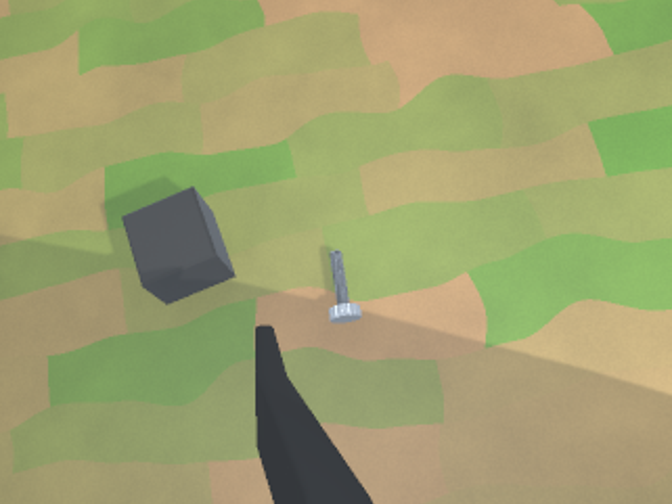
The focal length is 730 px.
1. Not the pixel distance, the real one: how far is the bolt at (344,304) from the block at (176,247)?
2.1 in
2. With the block at (176,247) as zero, what's the depth of the point at (455,90)?
1.3 in
3. In the actual world, the point at (51,415) is how far from the point at (30,174)?
3.5 in
4. The bolt at (344,304) is how far from the camera?
8.6 in
5. Where along the depth axis is the point at (595,220), counting from the camera?
9.0 in
6. How far apart are the point at (455,90) and the point at (664,118) in real space, point to point?
2.5 in
